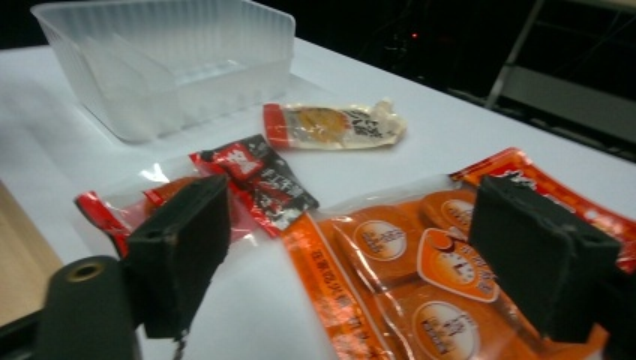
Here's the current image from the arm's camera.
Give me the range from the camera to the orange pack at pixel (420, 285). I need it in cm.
19.8 cm from the camera.
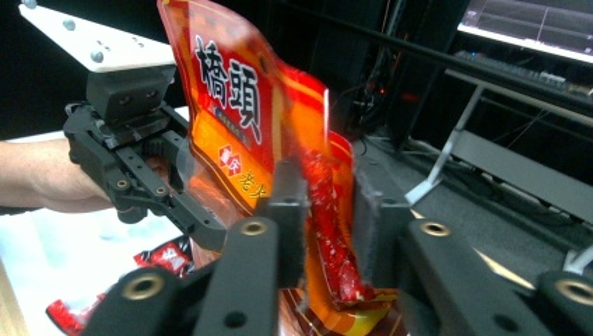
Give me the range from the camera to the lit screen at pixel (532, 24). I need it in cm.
125.3 cm from the camera.
